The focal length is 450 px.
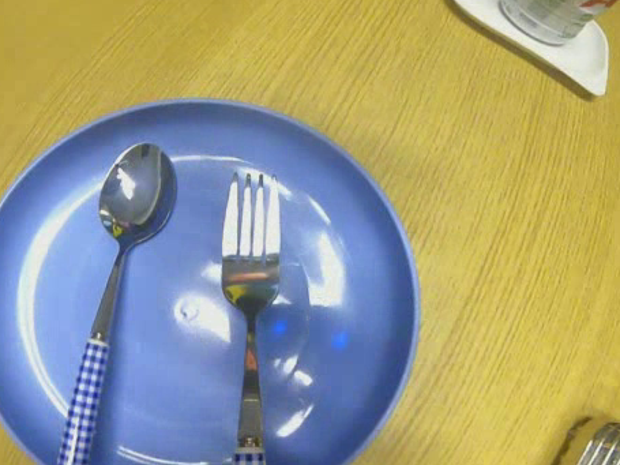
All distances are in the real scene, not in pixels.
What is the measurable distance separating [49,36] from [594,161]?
0.328 m

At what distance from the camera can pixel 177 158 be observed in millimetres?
190

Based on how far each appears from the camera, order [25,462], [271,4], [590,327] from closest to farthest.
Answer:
[25,462] → [590,327] → [271,4]

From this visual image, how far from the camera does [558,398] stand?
0.594ft

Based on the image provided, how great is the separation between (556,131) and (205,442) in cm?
25.8

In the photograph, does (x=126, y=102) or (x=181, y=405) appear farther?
(x=126, y=102)

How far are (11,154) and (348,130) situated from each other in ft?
0.556

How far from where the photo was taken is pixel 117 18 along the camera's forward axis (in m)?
0.224

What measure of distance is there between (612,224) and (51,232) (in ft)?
0.938

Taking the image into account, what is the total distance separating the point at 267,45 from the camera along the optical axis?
21.9cm

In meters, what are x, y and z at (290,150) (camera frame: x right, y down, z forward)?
(-0.007, -0.040, 0.186)

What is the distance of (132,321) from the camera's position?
0.174m

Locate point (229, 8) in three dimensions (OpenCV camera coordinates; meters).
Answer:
(-0.040, -0.153, 0.228)

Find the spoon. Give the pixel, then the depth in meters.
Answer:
(135, 194), 0.177 meters

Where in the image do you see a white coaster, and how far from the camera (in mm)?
(571, 51), 237 mm

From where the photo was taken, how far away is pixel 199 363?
6.88 inches

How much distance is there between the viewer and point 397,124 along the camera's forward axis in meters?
0.210

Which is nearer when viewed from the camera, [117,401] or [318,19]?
[117,401]

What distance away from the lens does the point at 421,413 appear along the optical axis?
178 mm

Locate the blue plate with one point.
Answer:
(367,227)
